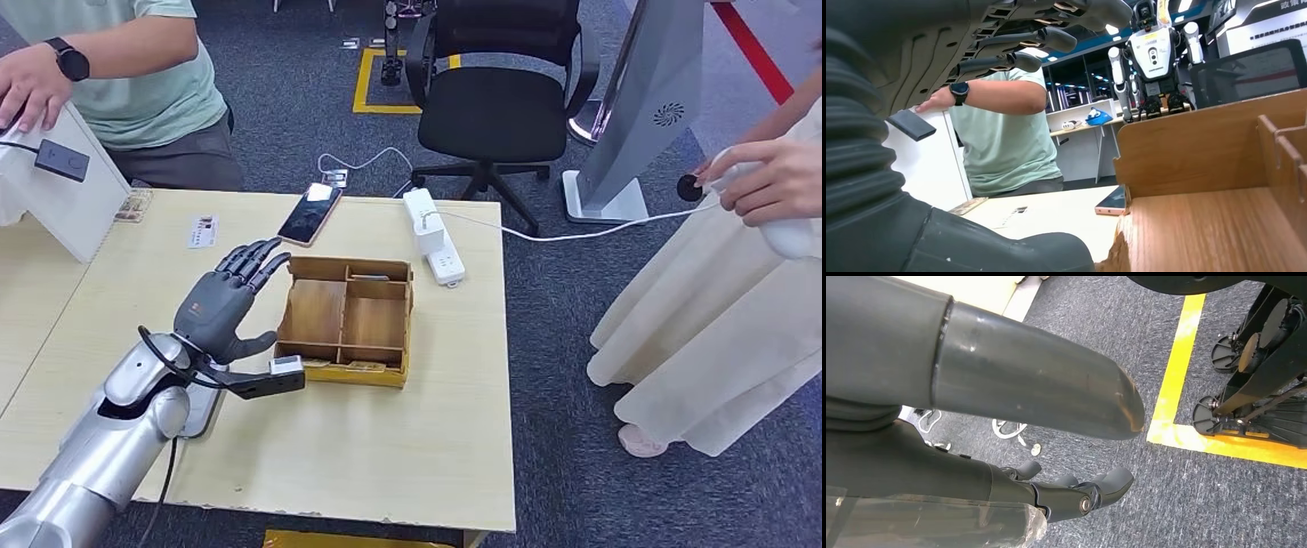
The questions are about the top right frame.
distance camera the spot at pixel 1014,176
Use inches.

35.4 in

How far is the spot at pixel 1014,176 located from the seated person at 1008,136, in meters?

0.147 m

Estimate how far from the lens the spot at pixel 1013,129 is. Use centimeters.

90.8 cm

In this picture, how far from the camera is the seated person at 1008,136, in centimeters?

90.6 cm

